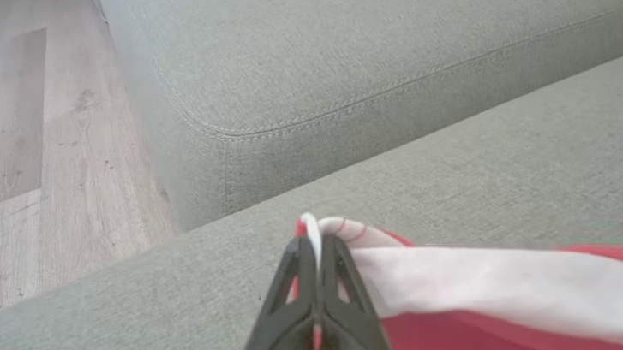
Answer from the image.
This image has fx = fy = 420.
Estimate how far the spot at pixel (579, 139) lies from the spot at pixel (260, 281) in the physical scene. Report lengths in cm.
Looks like 17.6 centimeters.

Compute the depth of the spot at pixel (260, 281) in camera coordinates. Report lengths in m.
The depth is 0.168 meters.

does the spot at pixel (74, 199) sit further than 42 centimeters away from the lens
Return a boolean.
True

